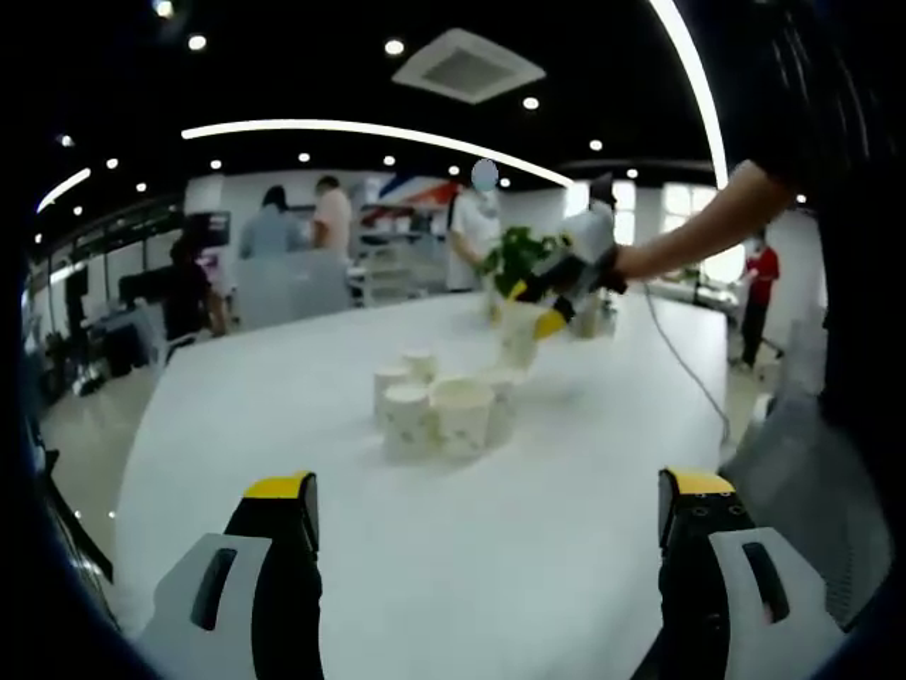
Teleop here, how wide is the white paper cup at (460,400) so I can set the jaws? 61 millimeters
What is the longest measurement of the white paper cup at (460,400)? 98 millimeters
